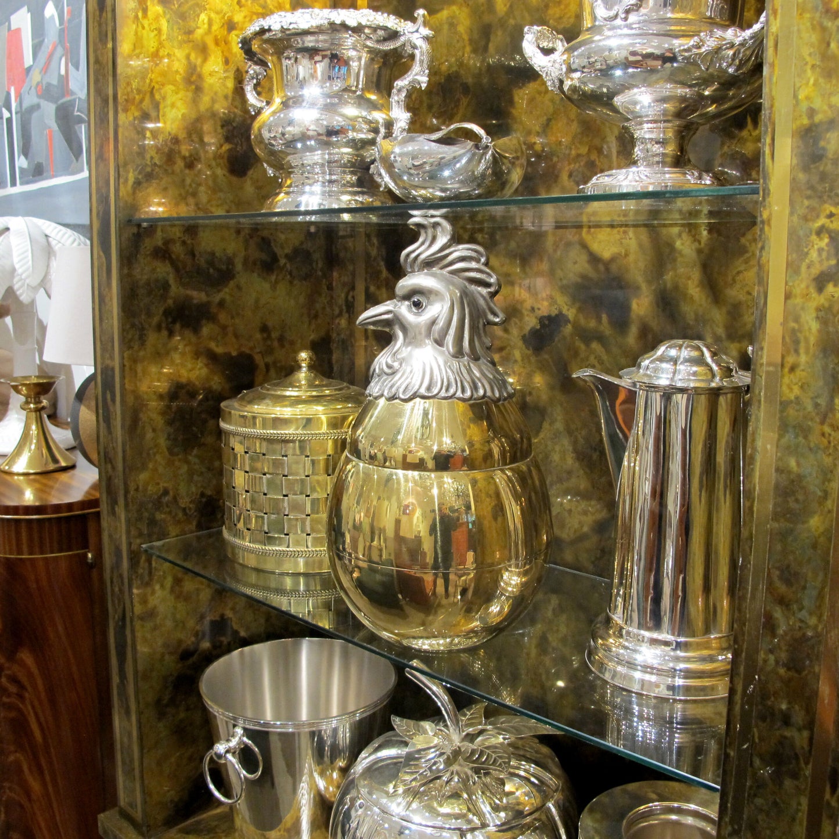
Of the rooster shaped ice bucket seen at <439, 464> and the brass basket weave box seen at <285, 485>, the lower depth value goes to the rooster shaped ice bucket.
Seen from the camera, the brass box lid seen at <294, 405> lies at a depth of 138.9 centimeters.
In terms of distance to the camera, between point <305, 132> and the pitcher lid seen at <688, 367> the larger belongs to point <305, 132>.
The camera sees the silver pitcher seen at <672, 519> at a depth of 110.8 centimeters.
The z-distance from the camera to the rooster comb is 120.3 centimeters.
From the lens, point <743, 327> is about 122.9 centimeters away.
